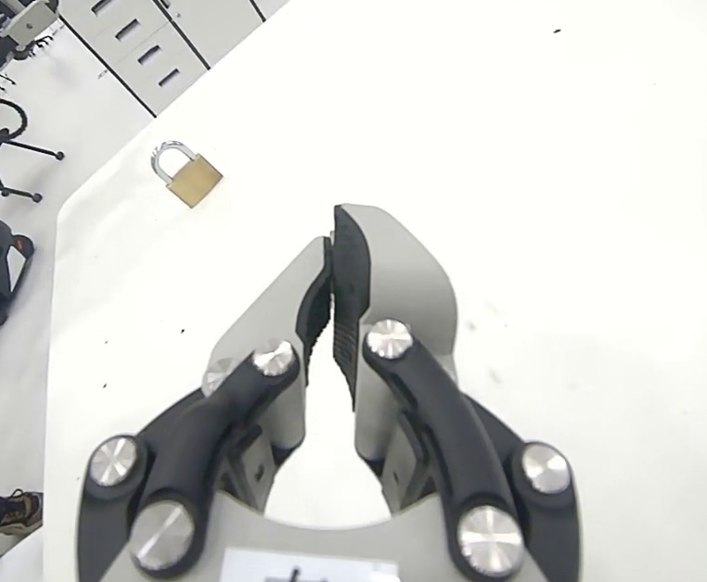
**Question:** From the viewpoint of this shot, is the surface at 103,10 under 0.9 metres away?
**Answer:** no

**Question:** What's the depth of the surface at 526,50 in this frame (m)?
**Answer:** 0.300

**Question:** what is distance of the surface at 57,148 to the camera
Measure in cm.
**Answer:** 284.0

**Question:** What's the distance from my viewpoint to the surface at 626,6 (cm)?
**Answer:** 27.6

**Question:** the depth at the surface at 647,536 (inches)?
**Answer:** 6.3

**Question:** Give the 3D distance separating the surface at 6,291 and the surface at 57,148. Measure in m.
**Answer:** 1.369

